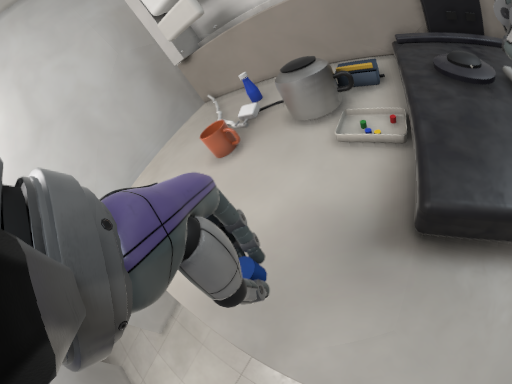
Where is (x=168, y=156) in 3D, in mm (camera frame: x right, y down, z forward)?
(-414, -168, 897)

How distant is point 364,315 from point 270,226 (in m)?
0.209

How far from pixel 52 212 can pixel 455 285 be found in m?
0.318

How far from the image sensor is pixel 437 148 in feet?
0.619

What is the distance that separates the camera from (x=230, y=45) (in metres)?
0.826

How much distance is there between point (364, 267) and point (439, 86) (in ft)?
1.217

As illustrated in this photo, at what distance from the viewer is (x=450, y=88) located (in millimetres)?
225

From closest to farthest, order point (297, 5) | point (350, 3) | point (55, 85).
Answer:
point (350, 3), point (297, 5), point (55, 85)

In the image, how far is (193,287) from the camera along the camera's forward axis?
1.109 feet

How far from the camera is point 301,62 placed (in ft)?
1.351

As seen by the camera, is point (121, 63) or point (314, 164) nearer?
point (314, 164)

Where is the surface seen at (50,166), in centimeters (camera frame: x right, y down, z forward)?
(-110.1, -13.7, 69.3)

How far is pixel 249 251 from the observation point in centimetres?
17.6

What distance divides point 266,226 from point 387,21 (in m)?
0.811

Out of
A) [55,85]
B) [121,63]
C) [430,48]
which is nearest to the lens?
[430,48]

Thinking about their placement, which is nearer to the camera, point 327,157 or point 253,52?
point 327,157

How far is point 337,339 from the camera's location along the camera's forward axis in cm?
18.3

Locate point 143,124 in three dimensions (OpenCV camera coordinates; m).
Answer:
(-0.716, -0.430, 1.119)

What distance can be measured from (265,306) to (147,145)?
1.235 metres

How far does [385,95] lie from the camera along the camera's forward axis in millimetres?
413

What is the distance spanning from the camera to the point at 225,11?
2.536 feet

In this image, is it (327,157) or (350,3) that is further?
(350,3)

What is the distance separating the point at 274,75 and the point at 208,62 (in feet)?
1.299
